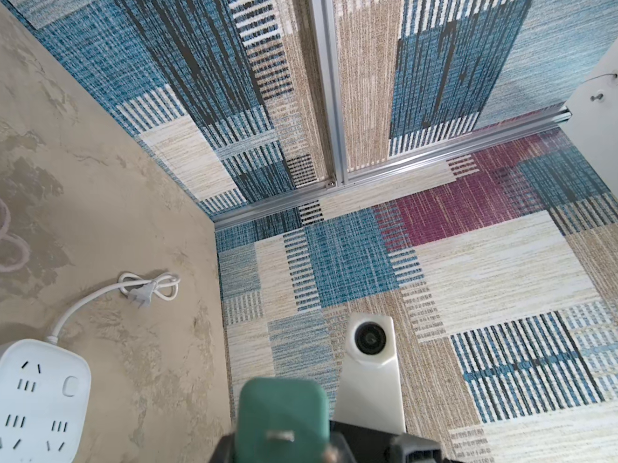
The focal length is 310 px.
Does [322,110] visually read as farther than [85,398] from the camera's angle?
Yes

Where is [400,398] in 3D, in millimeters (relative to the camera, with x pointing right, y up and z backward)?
(62, -108, -220)

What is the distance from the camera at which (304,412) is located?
88mm

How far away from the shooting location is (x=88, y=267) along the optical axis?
0.373m

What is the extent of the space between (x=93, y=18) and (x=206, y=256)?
48.4cm

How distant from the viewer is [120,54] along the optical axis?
460mm

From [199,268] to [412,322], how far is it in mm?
496

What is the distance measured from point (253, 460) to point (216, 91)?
0.583m

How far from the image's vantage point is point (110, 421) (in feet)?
1.139

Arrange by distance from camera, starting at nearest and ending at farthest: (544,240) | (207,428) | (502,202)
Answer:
1. (207,428)
2. (544,240)
3. (502,202)

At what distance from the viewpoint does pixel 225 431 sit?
62.1 centimetres

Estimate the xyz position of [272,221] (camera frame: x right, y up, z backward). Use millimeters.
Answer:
(-111, 26, -890)

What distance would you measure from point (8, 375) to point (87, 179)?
0.872 feet

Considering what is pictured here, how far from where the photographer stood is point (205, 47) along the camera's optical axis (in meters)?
0.490

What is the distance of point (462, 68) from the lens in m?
0.645

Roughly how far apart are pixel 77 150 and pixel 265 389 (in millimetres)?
465

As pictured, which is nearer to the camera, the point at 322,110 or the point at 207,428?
the point at 207,428

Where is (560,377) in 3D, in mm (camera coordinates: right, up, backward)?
(480, -264, -646)

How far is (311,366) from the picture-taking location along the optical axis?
727 mm

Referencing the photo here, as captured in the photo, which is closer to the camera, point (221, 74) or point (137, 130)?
point (221, 74)

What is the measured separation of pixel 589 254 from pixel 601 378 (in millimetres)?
233

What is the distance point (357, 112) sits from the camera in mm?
680

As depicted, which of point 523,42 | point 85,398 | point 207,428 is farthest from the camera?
point 523,42
